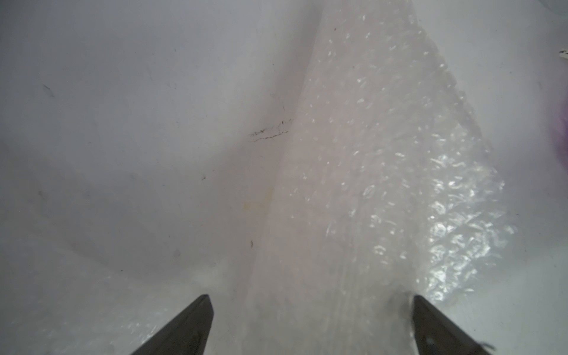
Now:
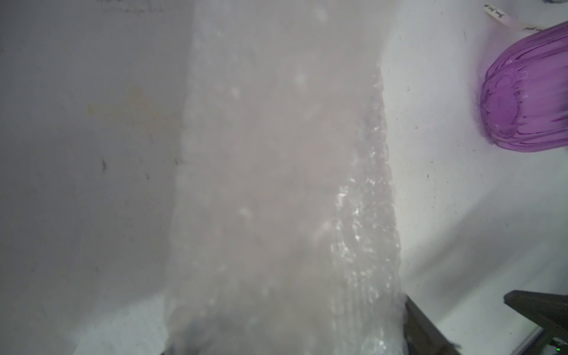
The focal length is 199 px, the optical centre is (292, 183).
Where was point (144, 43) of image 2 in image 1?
[278, 155]
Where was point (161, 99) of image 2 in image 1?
[288, 192]
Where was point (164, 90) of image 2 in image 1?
[289, 186]
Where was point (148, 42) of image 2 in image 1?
[280, 154]
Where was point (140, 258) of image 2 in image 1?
[273, 312]
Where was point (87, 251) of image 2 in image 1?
[242, 305]
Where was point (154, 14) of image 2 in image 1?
[284, 135]
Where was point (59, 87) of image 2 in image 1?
[232, 193]
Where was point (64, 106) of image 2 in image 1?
[233, 205]
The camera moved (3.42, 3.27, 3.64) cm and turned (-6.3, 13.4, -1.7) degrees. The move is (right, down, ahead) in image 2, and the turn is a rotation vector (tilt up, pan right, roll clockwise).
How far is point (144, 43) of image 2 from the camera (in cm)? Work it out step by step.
In image 1: (278, 155)
Lens distortion: small, but non-square pixels can throw off triangulation
Depth by eye ≈ 10.5 cm
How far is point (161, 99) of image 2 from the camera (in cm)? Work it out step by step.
In image 1: (288, 192)
Lens distortion: small
With the camera's turn undone = (288, 192) rotated by (6.3, -13.4, 1.7) degrees = (240, 169)
Shift in x = 240 - 161 = 79 px
Pixels from centre = 240 - 292 = -52 px
Depth = (focal length · move right - pixels from centre · move ahead) / shift = (199 · 3.42 - (-52) · 3.64) / 79 = (680.58 - (-189.28)) / 79 = 869.86 / 79 = 11.0 cm
